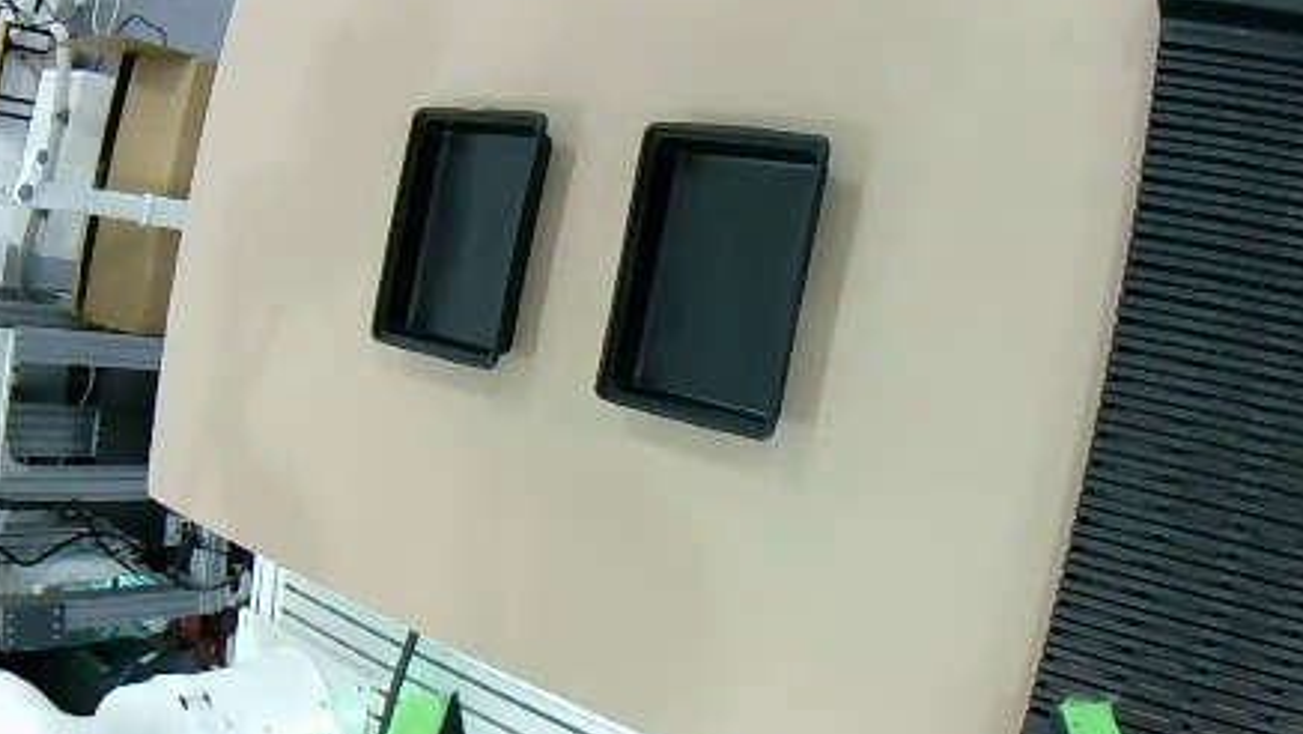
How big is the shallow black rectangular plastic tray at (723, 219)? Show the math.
True size ≈ 18.9 cm
Opposite edges: (684, 418), (740, 128)
Size in pixels = √((740 - 684)² + (418 - 128)²) = 295 px
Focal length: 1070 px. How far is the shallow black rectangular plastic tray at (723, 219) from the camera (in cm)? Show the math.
Distance = focal length × true size / size in pixels = 1070 × 18.9 / 295 = 68.6 cm
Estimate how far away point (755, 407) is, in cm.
68.4
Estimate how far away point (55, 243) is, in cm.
248.3
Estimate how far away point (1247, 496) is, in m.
0.52
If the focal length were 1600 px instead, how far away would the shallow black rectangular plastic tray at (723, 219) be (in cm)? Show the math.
Distance = focal length × true size / size in pixels = 1600 × 18.9 / 295 = 102.5 cm
